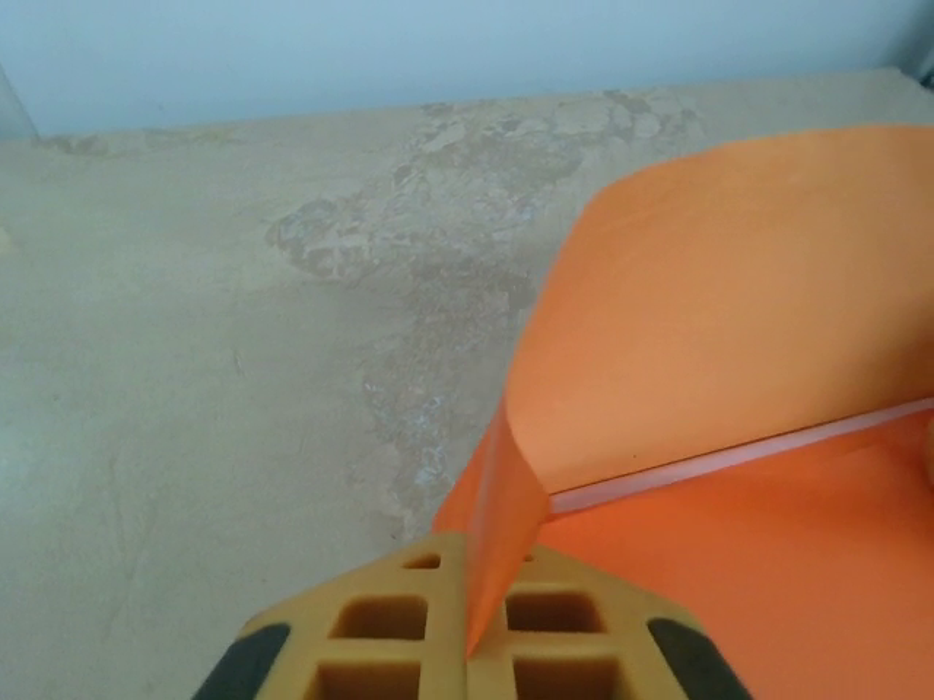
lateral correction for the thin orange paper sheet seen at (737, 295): Right.
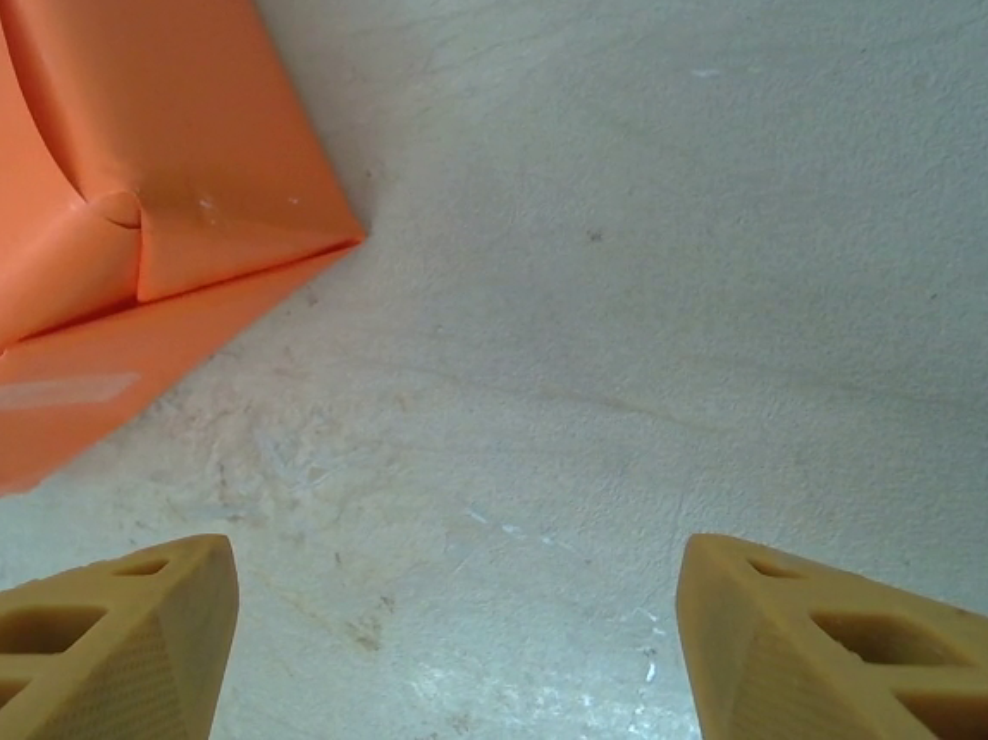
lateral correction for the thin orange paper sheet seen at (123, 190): Left.
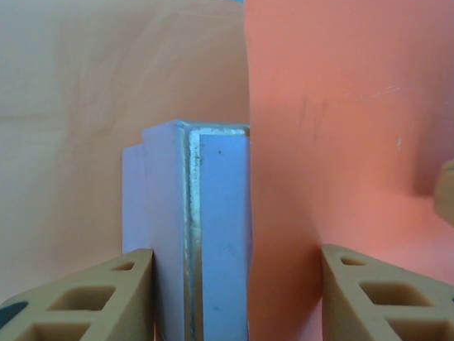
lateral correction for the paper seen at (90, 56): Left.
